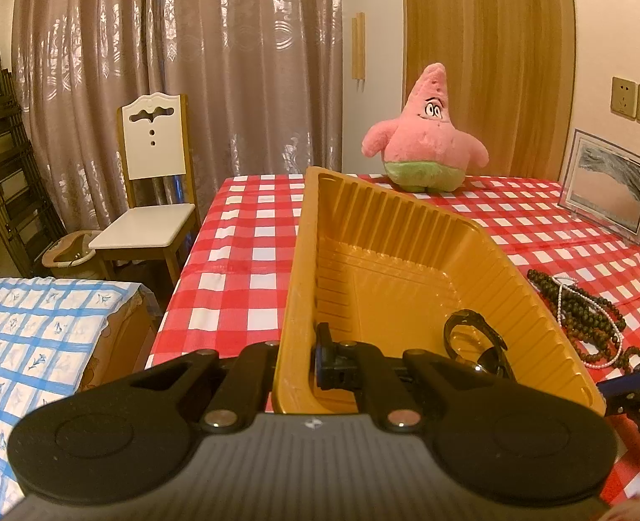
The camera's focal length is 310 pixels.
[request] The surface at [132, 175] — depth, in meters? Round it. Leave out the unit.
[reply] 1.26
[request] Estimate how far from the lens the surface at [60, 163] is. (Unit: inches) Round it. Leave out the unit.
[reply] 49
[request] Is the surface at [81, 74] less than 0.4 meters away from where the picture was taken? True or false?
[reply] false
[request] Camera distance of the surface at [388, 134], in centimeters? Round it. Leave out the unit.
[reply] 50
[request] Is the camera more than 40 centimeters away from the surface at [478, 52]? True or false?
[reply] true
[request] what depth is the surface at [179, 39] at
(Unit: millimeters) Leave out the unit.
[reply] 1020
